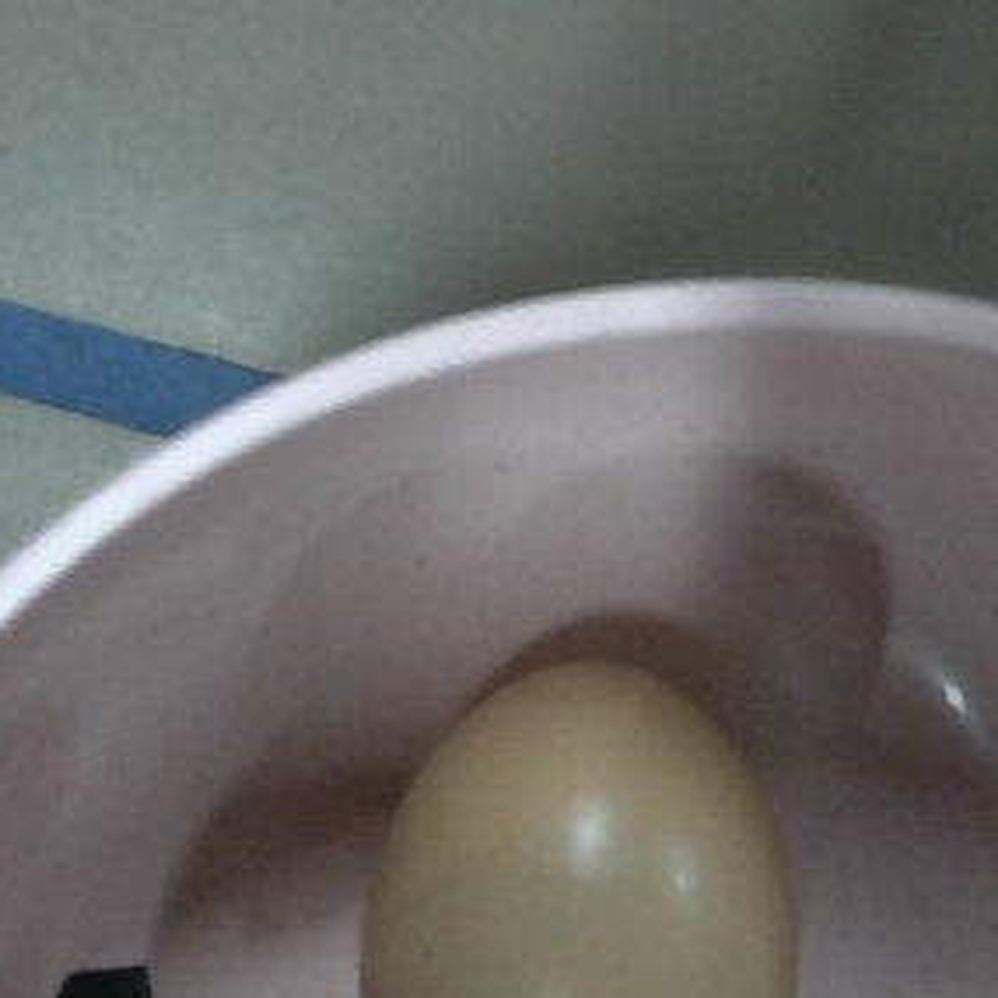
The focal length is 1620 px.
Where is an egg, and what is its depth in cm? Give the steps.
Position in the image: (583, 912)
Opposite edges: (362, 961), (796, 961)
Apparent size = 796 - 362 = 434 px
True size: about 4.3 cm
Depth = focal length * true size / apparent size = 1620 * 4.3 / 434 = 16.1 cm
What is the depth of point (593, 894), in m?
0.15
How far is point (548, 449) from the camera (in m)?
0.15
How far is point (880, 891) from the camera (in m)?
0.18
